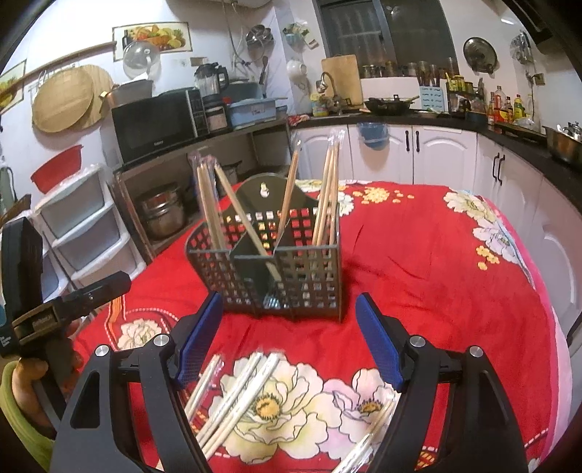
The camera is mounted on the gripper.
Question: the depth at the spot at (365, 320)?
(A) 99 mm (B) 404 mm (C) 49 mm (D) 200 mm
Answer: A

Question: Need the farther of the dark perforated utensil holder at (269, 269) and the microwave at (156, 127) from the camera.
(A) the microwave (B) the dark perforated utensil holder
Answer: A

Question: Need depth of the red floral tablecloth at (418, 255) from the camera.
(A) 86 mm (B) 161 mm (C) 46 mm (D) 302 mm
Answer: D

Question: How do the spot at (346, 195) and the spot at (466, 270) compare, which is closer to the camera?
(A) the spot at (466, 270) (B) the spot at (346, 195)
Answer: A

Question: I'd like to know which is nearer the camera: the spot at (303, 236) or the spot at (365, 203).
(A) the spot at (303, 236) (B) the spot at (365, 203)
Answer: A

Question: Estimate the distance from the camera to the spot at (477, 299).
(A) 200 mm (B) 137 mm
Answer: A

